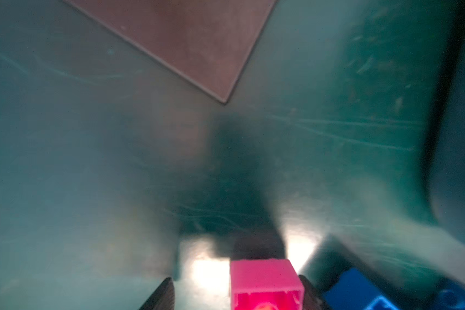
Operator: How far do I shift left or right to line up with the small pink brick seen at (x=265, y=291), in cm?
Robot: It's 1.4 cm to the right.
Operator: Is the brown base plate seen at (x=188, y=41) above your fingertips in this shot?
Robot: Yep.
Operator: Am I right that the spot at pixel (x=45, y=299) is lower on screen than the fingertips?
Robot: Yep.
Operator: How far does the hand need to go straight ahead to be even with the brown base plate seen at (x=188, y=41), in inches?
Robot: Something like 1.1 in.
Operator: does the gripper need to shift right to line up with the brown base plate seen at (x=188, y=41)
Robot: Nope.
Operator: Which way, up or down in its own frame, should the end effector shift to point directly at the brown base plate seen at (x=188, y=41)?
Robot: It's up.
